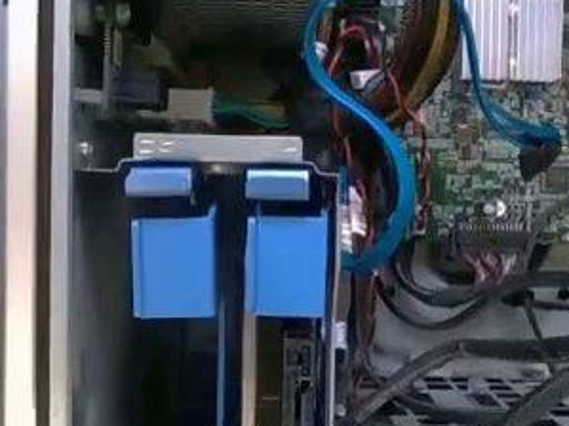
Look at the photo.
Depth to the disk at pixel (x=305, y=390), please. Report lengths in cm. Estimated at 20.3 cm.
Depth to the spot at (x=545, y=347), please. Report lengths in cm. Estimated at 34.3 cm.
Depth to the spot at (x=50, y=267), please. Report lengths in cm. Estimated at 18.7 cm.
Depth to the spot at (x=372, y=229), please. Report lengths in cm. Estimated at 27.4 cm.
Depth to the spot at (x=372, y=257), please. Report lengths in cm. Estimated at 25.2 cm.
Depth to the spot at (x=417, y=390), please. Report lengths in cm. Estimated at 31.2 cm.
